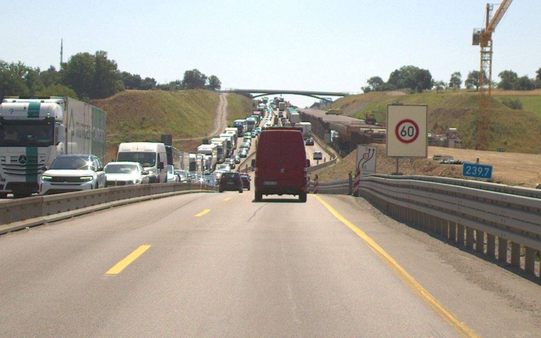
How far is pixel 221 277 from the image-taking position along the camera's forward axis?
17718mm

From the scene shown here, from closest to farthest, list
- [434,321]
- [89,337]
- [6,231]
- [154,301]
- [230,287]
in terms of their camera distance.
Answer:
1. [89,337]
2. [434,321]
3. [154,301]
4. [230,287]
5. [6,231]

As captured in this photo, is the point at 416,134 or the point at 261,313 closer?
the point at 261,313

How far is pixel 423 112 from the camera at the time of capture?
43.0 meters

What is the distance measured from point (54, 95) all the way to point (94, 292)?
43.6 meters

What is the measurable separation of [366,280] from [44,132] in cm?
3994

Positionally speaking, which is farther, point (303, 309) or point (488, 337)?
point (303, 309)

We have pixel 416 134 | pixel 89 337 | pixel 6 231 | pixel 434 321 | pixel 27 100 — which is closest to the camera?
pixel 89 337

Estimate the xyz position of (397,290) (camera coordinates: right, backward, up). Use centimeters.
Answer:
(145, -1641, -139)

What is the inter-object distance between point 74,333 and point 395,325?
298cm

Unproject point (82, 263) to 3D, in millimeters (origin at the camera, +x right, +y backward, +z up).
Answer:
(-2516, -19240, -1263)

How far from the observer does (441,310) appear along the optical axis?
14.3m

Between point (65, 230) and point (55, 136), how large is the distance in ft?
96.8

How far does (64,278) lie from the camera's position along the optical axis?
17125 millimetres

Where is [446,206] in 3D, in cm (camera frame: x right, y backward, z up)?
(343, -2796, -72)

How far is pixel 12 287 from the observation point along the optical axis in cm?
1579

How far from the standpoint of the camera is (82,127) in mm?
58772

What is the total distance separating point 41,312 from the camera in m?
13.6

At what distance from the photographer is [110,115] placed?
223ft

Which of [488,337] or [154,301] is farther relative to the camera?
[154,301]

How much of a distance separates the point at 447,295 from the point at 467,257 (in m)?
5.40

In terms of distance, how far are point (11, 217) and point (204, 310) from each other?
1235 cm

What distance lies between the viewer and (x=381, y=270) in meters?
19.1
